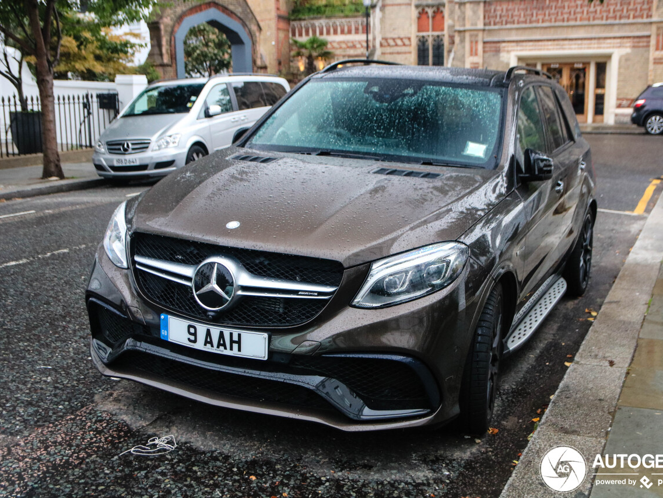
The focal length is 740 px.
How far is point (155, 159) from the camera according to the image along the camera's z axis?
501 inches

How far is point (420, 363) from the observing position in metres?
2.96

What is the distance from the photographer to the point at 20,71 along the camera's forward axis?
1887 centimetres

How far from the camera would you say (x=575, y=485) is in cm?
297

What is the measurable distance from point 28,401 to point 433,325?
215 centimetres

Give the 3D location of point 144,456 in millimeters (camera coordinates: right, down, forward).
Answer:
(-803, 894, 3199)

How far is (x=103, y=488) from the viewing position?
294 centimetres

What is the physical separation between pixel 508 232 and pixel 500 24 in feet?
117

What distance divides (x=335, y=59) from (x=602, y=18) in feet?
57.8

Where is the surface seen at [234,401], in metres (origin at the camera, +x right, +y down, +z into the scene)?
(-0.40, 0.64, 3.09)

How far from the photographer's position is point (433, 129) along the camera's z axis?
429 cm

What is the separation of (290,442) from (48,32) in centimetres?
1186

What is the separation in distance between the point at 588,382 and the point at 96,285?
2600 millimetres

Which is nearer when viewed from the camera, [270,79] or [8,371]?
[8,371]

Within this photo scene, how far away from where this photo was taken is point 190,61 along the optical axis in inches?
1706

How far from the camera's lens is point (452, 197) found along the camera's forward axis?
3.49 metres

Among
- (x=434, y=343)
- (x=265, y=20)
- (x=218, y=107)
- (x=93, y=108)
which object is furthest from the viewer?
(x=265, y=20)

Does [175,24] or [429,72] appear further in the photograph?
[175,24]

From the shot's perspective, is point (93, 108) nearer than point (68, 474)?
No

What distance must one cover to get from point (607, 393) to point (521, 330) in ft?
2.19

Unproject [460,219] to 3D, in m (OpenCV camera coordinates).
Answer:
(0.57, -0.13, 3.28)

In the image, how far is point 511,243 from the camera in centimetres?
363

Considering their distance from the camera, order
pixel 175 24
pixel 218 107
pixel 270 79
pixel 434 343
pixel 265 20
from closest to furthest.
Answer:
1. pixel 434 343
2. pixel 218 107
3. pixel 270 79
4. pixel 175 24
5. pixel 265 20
